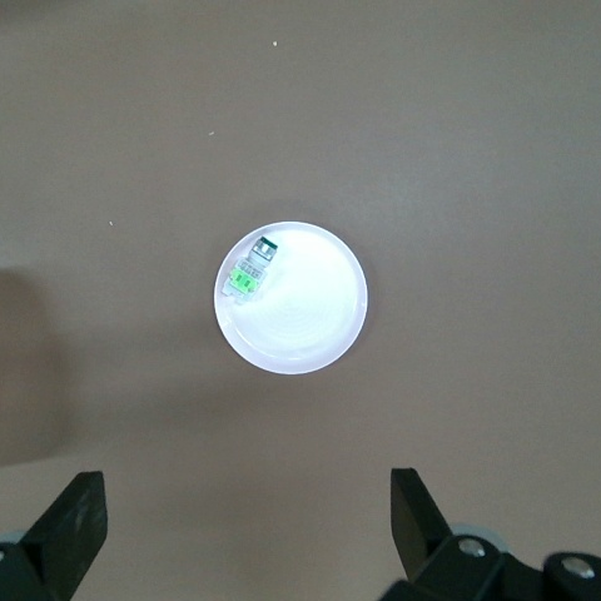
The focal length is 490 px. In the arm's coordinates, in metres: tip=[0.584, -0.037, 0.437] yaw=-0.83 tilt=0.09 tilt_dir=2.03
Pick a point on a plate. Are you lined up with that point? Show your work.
Plate: at (301, 319)
Where the gripper would land: (300, 318)
Offset right in the picture ~ 0.001 m
Offset up in the picture ~ -0.001 m
Picture right, in the arm's axes = (cos(yaw), sin(yaw)) = (cos(-0.83), sin(-0.83)) = (0.675, -0.738)
Picture up, in the arm's axes = (-sin(yaw), cos(yaw)) = (0.738, 0.675)
Move = offset right * picture right + offset up * picture up = 0.001 * (0.675, -0.738) + (-0.001) * (0.738, 0.675) = (0.000, -0.001) m
Goal = tip + move = (0.584, -0.037) + (0.000, -0.001) = (0.584, -0.038) m
Distance to move = sqrt(0.000**2 + (-0.001)**2) = 0.001 m
Lined up (within 0.02 m)? 0.001 < 0.02, so yes
